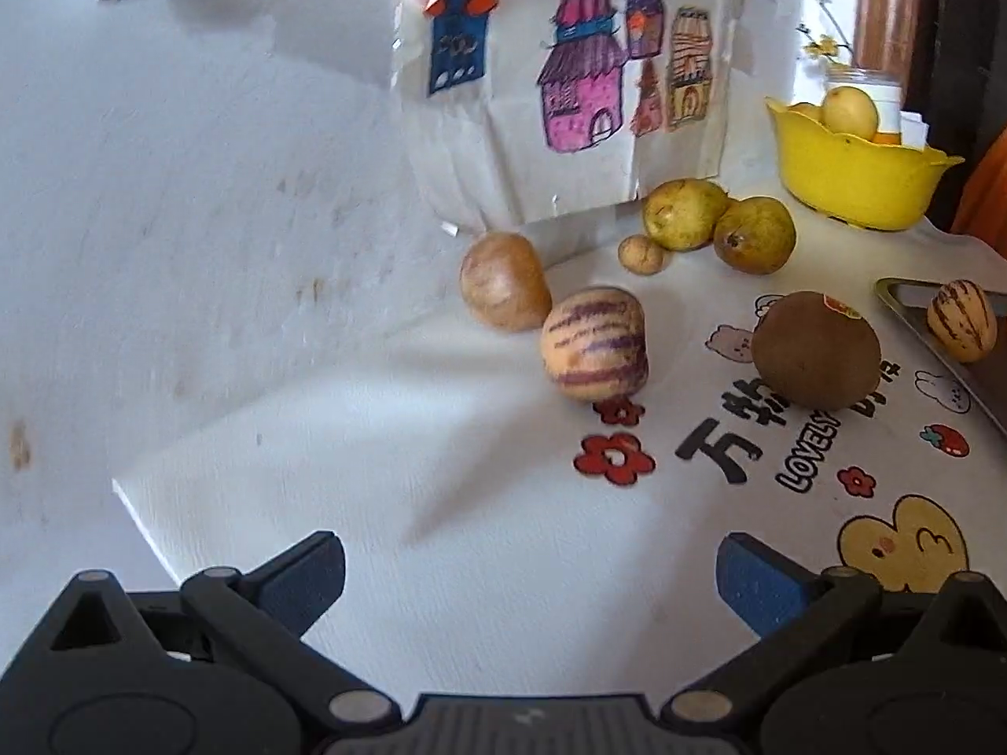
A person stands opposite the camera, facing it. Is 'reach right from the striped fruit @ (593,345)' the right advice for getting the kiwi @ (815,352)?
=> no
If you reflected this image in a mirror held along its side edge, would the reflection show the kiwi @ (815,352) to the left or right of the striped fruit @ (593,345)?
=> left
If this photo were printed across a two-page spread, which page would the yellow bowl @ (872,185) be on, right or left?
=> right
